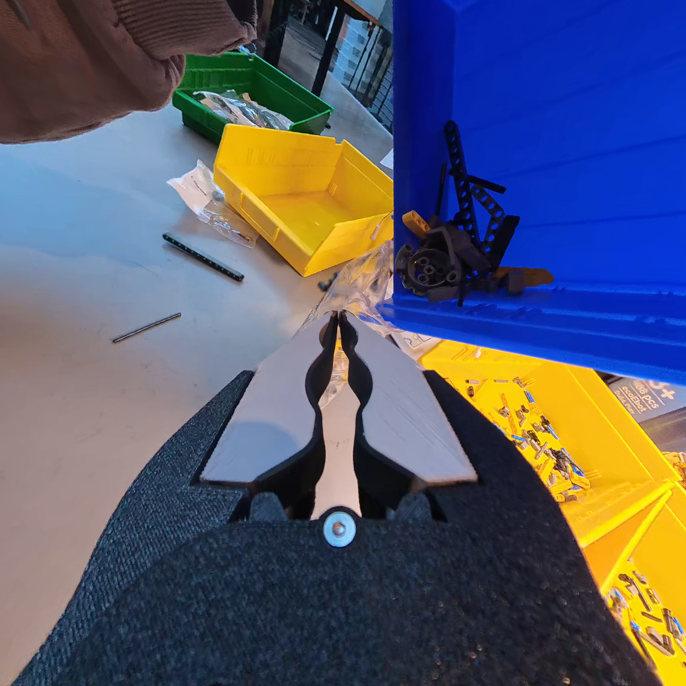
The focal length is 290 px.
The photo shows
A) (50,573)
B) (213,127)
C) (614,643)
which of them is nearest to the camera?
(614,643)

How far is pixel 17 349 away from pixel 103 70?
0.684ft

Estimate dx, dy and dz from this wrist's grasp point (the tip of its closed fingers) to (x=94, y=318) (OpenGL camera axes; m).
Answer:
(-0.229, 0.008, -0.112)

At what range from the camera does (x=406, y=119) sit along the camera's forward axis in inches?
7.89

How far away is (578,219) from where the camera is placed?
176 millimetres

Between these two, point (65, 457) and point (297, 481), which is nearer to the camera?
point (297, 481)

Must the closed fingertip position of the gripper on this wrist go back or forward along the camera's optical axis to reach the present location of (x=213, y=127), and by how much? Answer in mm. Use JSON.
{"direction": "forward", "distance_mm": 358}

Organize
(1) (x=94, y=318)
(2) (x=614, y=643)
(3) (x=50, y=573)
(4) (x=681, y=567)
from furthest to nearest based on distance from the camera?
(4) (x=681, y=567) > (1) (x=94, y=318) > (3) (x=50, y=573) > (2) (x=614, y=643)

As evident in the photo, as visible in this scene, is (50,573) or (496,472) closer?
(496,472)

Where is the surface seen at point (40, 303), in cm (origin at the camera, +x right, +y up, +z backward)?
(-26.5, 3.5, -25.2)

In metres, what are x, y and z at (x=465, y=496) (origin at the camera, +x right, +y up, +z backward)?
(0.026, -0.032, -0.061)

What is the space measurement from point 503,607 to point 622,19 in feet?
0.843

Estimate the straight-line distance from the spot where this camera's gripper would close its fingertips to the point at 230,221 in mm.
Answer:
358

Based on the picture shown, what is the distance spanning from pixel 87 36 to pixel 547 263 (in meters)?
0.298

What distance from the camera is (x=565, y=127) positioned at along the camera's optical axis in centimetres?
17.4

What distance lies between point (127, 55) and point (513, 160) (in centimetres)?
24.1

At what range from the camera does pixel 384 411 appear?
0.081 metres

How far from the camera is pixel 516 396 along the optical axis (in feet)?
1.591

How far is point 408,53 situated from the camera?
0.616ft

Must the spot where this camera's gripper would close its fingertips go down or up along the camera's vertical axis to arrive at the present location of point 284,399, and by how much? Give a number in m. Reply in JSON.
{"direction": "down", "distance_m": 0.031}

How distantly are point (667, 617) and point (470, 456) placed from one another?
0.536m

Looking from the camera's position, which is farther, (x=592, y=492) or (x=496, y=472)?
(x=592, y=492)

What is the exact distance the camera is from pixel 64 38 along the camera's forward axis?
152mm

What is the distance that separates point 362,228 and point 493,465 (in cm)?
41.0

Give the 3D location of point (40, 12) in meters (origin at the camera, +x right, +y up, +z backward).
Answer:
(-0.150, 0.163, -0.142)

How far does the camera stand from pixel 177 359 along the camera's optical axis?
27.6 centimetres

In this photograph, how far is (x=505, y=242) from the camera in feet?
0.633
